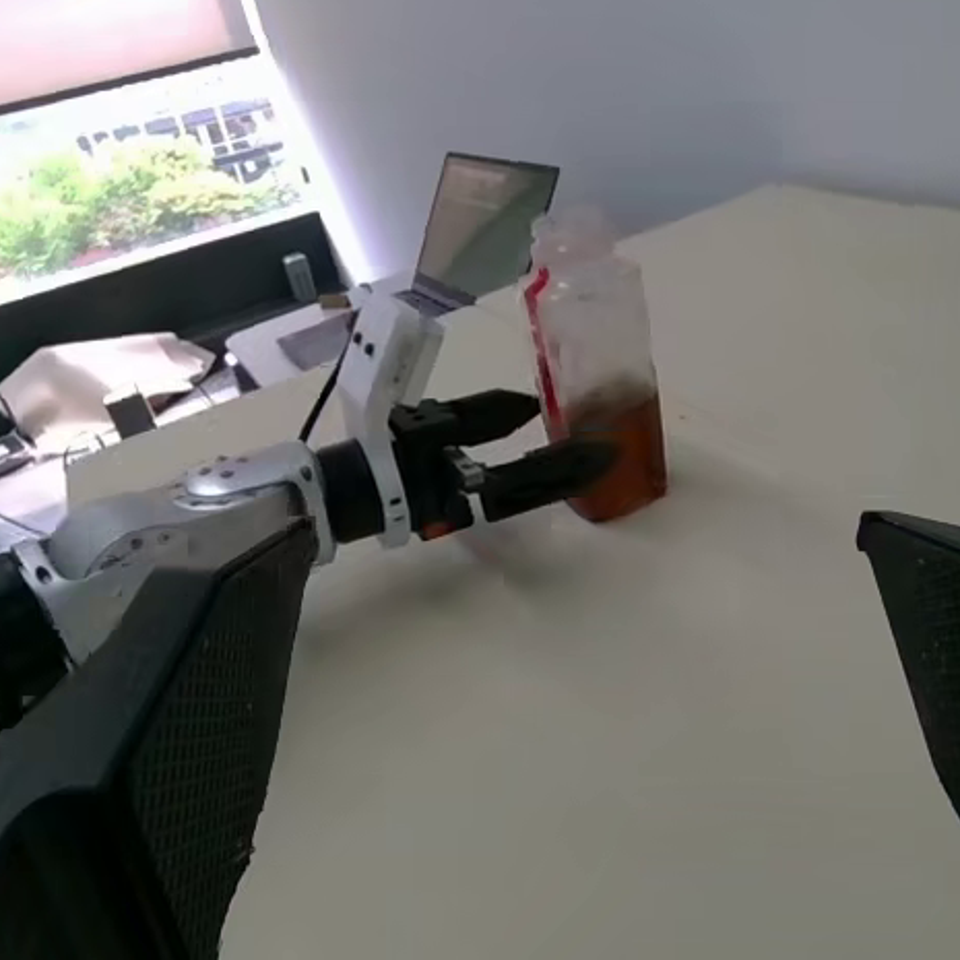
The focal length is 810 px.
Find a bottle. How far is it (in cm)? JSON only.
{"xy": [585, 298], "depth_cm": 37.6}
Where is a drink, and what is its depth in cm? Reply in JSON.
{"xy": [634, 484], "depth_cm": 42.8}
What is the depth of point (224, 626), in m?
0.074
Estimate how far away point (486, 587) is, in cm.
40.9
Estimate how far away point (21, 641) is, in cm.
31.5
